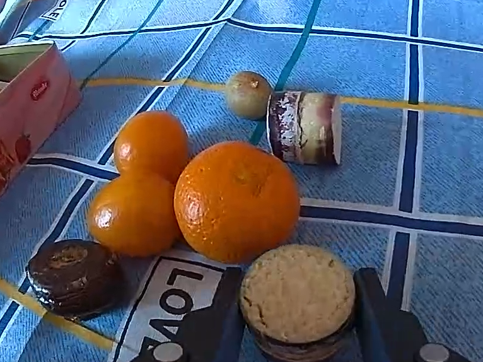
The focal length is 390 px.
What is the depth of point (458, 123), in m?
0.190
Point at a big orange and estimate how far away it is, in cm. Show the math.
Location: (237, 195)
Opposite edges: (180, 229), (291, 171)
Span in pixels = √((291 - 180)² + (229 - 171)²) = 125 px
Actual span ≈ 4.5 cm
Depth = focal length × actual span / span in pixels = 390 × 4.5 / 125 = 14.0 cm
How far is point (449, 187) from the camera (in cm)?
16.1
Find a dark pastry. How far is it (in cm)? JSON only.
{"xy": [76, 277], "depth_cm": 11.8}
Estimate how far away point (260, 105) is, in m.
0.198
